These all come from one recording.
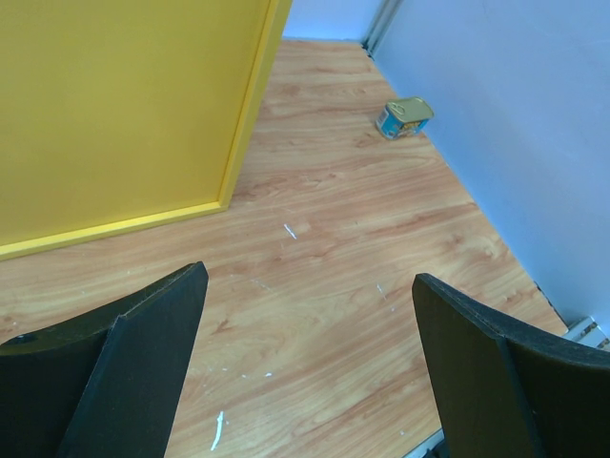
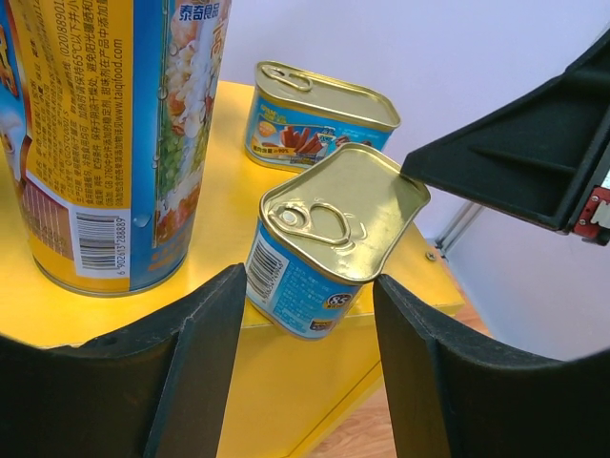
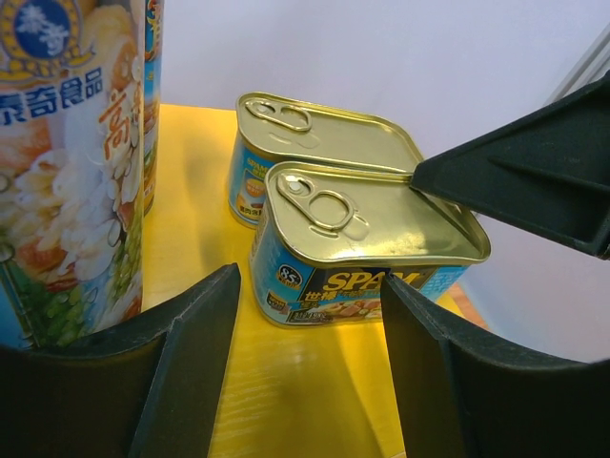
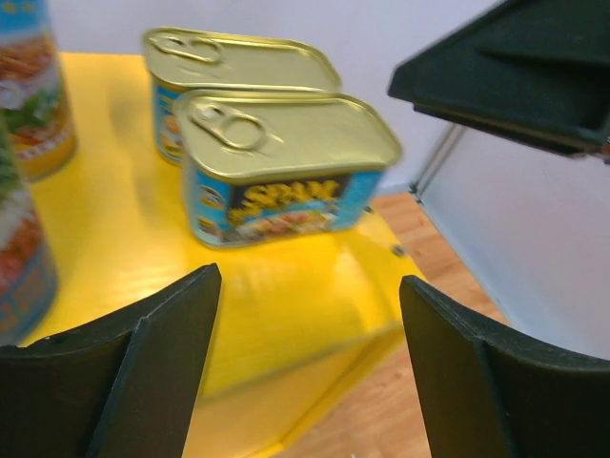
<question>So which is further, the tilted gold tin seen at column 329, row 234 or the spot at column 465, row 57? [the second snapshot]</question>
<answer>The farther one is the spot at column 465, row 57.</answer>
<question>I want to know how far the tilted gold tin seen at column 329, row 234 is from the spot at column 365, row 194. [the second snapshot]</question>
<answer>About 3.9 cm, straight-line.</answer>
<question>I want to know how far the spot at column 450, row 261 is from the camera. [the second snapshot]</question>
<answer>90.0 cm or so.</answer>
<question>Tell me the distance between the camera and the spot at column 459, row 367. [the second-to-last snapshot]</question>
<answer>About 7.0 cm.</answer>
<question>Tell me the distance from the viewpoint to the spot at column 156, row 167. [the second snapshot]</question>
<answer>About 11.6 cm.</answer>
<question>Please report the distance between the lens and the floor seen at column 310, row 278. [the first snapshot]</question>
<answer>47.5 cm or so.</answer>
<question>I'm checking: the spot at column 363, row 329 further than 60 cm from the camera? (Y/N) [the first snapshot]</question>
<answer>N</answer>
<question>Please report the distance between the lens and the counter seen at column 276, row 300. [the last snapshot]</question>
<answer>Around 16.5 cm.</answer>
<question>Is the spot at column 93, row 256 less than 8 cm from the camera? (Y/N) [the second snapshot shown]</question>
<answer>N</answer>
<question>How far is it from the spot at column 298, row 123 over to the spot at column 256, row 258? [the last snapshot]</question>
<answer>Roughly 6.6 cm in a straight line.</answer>
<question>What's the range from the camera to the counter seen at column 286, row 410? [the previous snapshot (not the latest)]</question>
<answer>Around 13.5 cm.</answer>
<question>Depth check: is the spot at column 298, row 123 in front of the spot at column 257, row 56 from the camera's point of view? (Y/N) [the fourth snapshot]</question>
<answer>Y</answer>
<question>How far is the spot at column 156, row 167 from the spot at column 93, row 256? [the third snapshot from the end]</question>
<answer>I'd say 4.5 cm.</answer>
